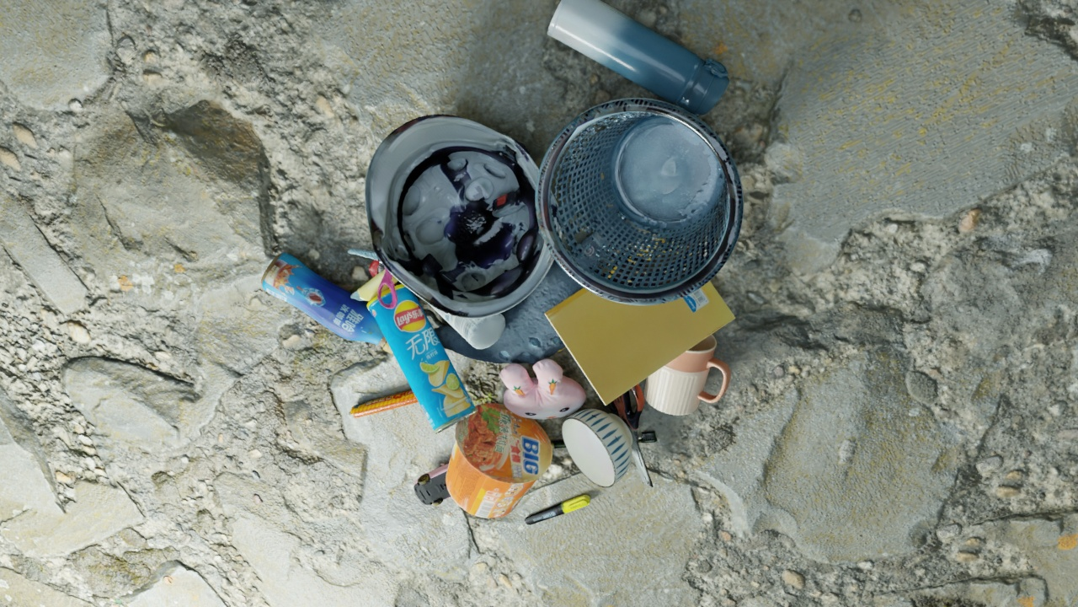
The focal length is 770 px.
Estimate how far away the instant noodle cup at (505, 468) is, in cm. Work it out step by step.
Edges: (537, 422), (462, 509)
Actual size ~ 17.3 cm
Size in pixels = sqrt((537 - 462)**2 + (509 - 422)**2) = 115 px
Depth = focal length * actual size / size in pixels = 770 * 17.3 / 115 = 115.8 cm
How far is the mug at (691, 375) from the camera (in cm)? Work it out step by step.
Edges: (653, 408), (724, 362)
Actual size ~ 11.6 cm
Size in pixels = sqrt((724 - 653)**2 + (408 - 362)**2) = 85 px
Depth = focal length * actual size / size in pixels = 770 * 11.6 / 85 = 105.1 cm
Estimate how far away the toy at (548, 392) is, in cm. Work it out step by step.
Edges: (503, 394), (586, 394)
Actual size ~ 12.0 cm
Size in pixels = 586 - 503 = 83 px
Depth = focal length * actual size / size in pixels = 770 * 12.0 / 83 = 111.3 cm
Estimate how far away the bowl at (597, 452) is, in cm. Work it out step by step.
Edges: (598, 409), (598, 485)
Actual size ~ 11.2 cm
Size in pixels = 485 - 409 = 76 px
Depth = focal length * actual size / size in pixels = 770 * 11.2 / 76 = 113.5 cm
